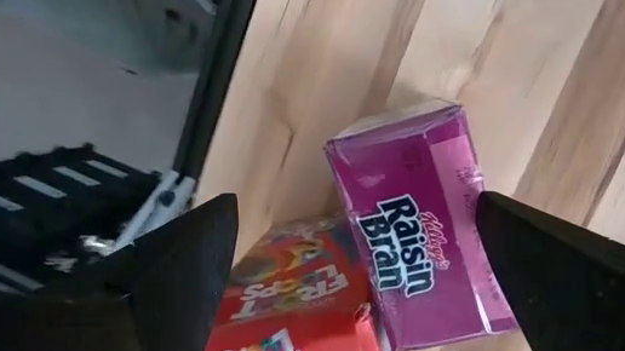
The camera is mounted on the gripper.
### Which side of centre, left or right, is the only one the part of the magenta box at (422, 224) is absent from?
Left

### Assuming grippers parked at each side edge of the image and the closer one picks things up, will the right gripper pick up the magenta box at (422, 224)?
Yes

